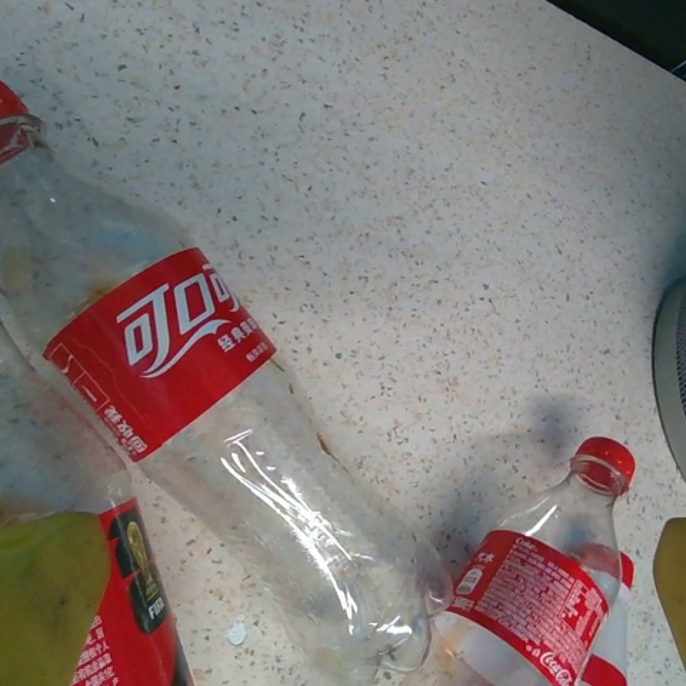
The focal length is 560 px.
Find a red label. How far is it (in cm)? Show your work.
Position in the image: (157, 350)
Edge pixels: (89, 404), (230, 294)
Span in the image = sqrt((230 - 89)^2 + (404 - 294)^2) = 179 px
Actual span: about 5.6 cm
Depth = focal length * actual span / span in the image = 560 * 5.6 / 179 = 17.5 cm
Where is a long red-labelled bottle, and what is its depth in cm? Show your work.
Position in the image: (122, 303)
Edge pixels: (112, 431), (248, 314)
Span in the image = sqrt((248 - 112)^2 + (431 - 314)^2) = 179 px
Actual span: about 5.6 cm
Depth = focal length * actual span / span in the image = 560 * 5.6 / 179 = 17.5 cm
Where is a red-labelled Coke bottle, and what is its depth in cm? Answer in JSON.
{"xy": [535, 593], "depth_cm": 22.4}
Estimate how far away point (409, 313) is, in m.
0.294
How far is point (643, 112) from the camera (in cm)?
47.5
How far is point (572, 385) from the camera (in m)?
0.347
